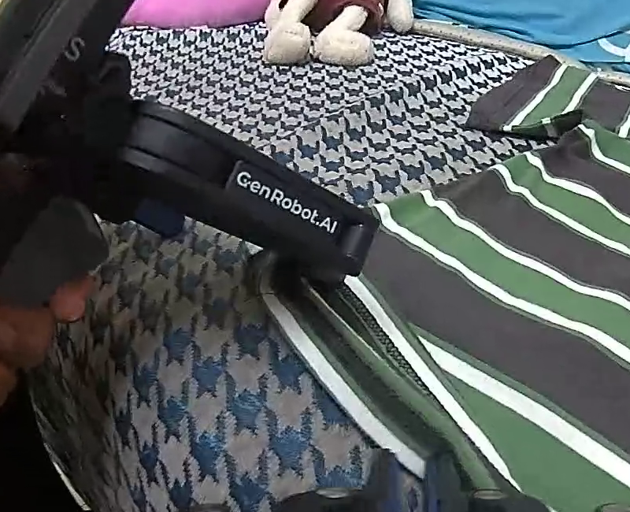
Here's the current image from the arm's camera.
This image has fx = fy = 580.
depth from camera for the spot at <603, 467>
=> Around 16.2 cm.
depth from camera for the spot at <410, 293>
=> Around 24.5 cm.
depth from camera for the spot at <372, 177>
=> Around 34.0 cm.
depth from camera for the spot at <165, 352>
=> Around 23.3 cm.
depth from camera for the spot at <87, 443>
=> Around 24.2 cm.
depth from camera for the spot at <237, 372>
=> Around 21.8 cm.
